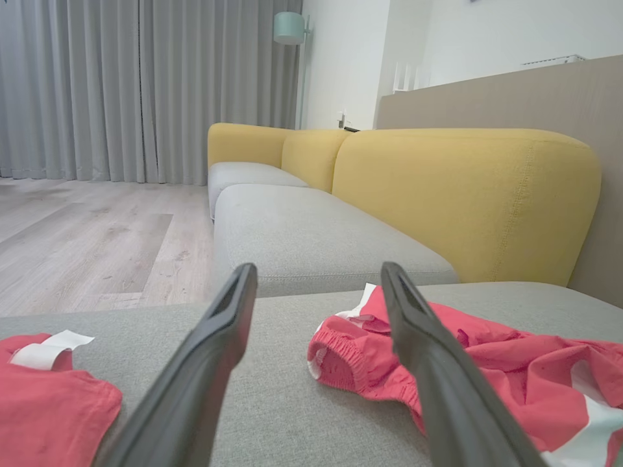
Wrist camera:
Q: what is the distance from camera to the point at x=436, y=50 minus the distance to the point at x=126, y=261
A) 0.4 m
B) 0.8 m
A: A
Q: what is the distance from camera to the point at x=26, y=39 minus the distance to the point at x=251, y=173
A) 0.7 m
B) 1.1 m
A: A
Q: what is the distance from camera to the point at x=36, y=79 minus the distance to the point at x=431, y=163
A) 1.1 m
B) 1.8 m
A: B
